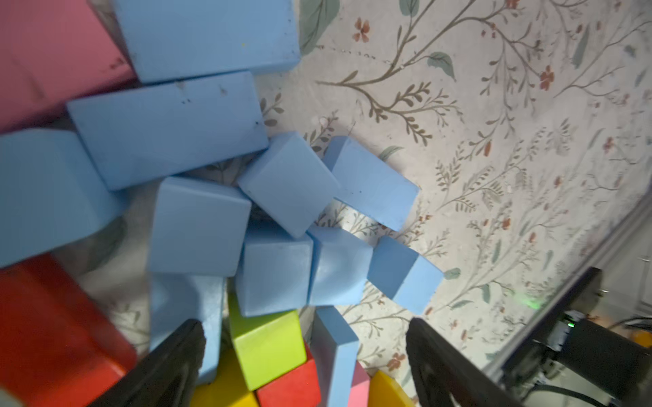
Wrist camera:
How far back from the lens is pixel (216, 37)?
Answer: 3.3 inches.
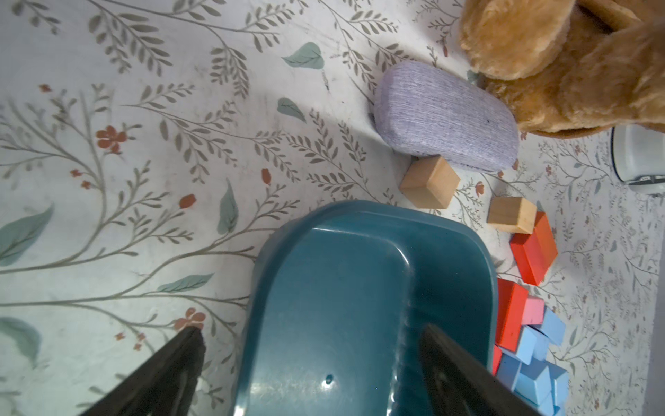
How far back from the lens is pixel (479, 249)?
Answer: 5.8 inches.
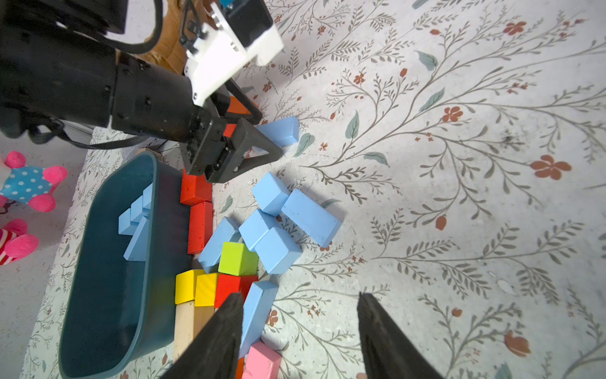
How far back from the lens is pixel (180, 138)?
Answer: 7.5 inches.
